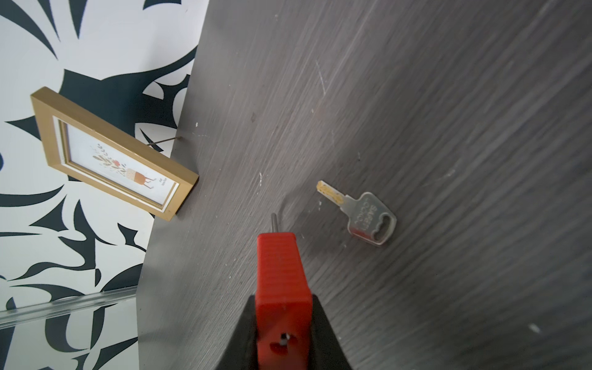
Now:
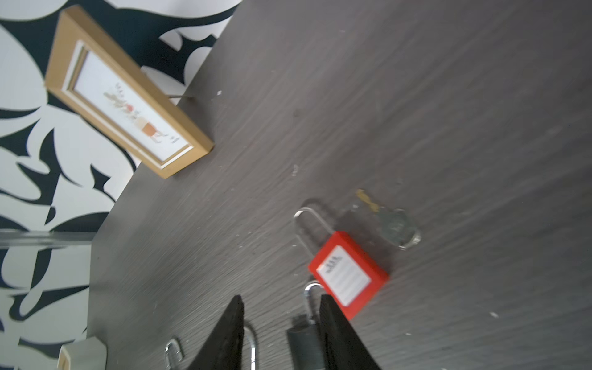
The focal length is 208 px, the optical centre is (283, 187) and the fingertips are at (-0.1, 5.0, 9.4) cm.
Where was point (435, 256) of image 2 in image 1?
[424, 247]
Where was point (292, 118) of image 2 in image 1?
[250, 124]
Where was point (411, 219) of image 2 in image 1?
[381, 201]
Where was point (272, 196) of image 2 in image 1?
[246, 214]
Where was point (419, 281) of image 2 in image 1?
[411, 288]
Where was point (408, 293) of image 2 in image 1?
[400, 307]
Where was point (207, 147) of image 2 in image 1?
[190, 180]
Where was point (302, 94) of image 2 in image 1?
[254, 96]
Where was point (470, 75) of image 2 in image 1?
out of view
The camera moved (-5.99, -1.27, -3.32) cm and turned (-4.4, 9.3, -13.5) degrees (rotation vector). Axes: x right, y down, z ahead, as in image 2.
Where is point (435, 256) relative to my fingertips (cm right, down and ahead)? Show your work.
Same point in image 1: (424, 247)
Lens distortion: small
With the camera's turn undone = (424, 247) rotated by (4.4, -9.3, 13.5) degrees = (363, 250)
Shift in x = 363 - 435 = -72 px
Pixels from centre = 363 - 283 = 80 px
Depth = (focal length * move right - pixels from centre * move ahead) / shift = (208 * (-5.99) - 80 * (-3.32)) / (-72) = (-1245.92 - (-265.6)) / (-72) = -980.32 / (-72) = 13.6 cm
Right of the camera ≈ 10.0 cm
Down from the camera ≈ 4.3 cm
From the fingertips = (right, down, depth) - fingertips = (10.0, 4.3, 13.6) - (-0.1, 5.0, 9.4) = (10.1, -0.7, 4.2) cm
Would closing now pinch that exact spot? no
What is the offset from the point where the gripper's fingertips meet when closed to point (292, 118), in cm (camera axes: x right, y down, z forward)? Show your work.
Same point in image 1: (250, 124)
Lens distortion: small
With the camera's turn undone = (250, 124) rotated by (4.4, -9.3, 13.5) degrees = (232, 93)
Shift in x = 232 - 292 = -60 px
Pixels from centre = 232 - 283 = -51 px
Depth = (focal length * move right - pixels from centre * move ahead) / shift = (208 * (-5.99) - (-51) * (-3.32)) / (-60) = (-1245.92 - 169.32) / (-60) = -1415.24 / (-60) = 23.6 cm
Right of the camera ≈ 1.1 cm
Down from the camera ≈ -7.4 cm
From the fingertips = (right, down, depth) - fingertips = (1.1, -7.4, 23.6) - (-0.1, 5.0, 9.4) = (1.2, -12.4, 14.2) cm
Would closing now pinch that exact spot? no
